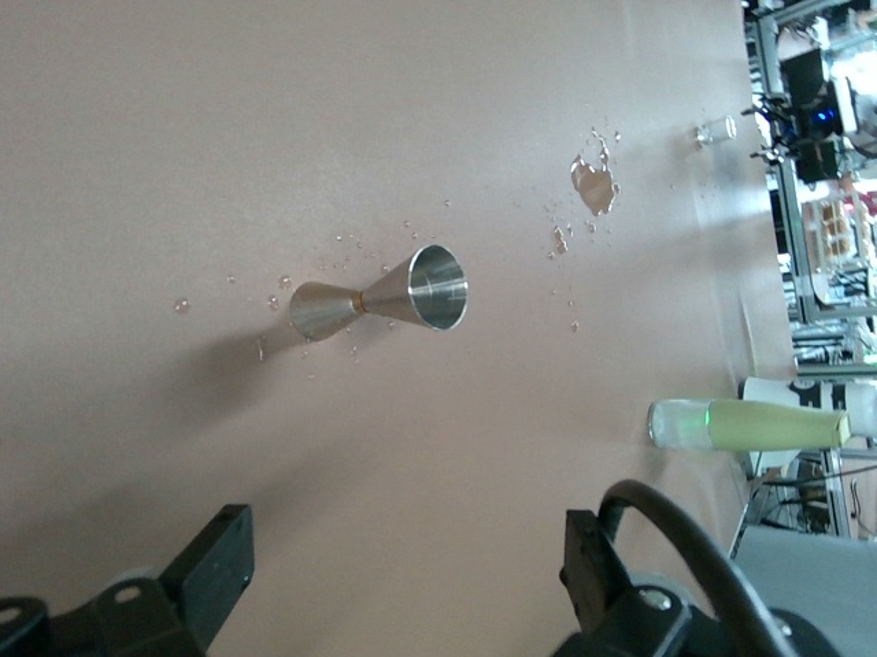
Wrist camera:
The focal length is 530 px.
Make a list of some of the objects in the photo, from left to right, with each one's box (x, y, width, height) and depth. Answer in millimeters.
metal double jigger: [289, 245, 178, 96]; 312 mm
green bottle: [648, 400, 203, 52]; 726 mm
small clear glass: [696, 115, 41, 33]; 1231 mm

